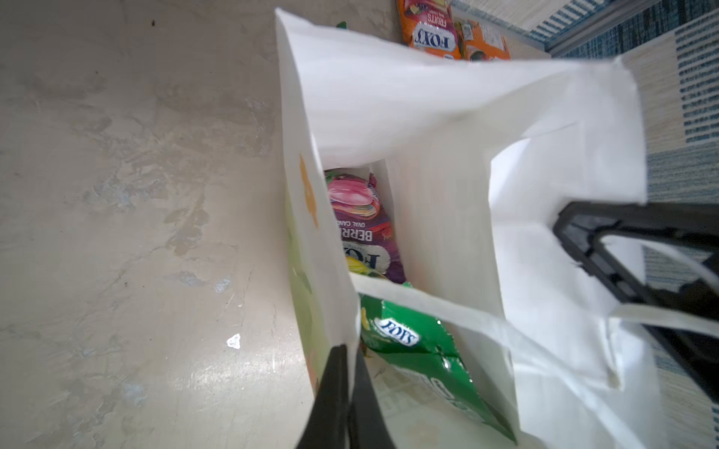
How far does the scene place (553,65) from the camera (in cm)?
9.2

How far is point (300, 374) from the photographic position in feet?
1.149

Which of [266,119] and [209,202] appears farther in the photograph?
[266,119]

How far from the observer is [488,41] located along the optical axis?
1.589 feet

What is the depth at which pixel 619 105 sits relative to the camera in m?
0.090

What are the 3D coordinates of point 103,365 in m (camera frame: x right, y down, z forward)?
(-0.263, 0.152, 0.273)

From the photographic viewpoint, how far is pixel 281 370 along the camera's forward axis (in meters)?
0.341

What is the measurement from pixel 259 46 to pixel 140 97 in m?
0.164

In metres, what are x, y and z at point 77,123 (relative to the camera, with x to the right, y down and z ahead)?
(-0.297, -0.097, 0.277)

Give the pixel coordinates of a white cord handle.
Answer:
(448, 311)

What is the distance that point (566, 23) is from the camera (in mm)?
593

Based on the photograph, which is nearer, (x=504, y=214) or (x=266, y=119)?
(x=504, y=214)

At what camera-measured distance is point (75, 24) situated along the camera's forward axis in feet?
0.921

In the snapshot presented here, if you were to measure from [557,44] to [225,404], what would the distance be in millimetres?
983

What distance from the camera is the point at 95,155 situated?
0.281 metres

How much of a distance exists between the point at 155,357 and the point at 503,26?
0.870 m

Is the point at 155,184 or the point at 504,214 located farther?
the point at 155,184

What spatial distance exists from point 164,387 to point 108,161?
0.253 metres
